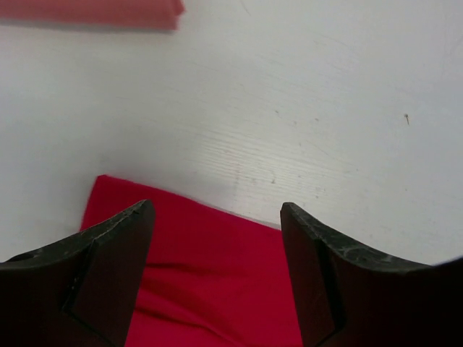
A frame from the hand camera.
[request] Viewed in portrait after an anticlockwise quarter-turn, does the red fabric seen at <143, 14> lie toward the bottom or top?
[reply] Bottom.
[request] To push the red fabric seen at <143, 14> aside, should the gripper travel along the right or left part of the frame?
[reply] Left.
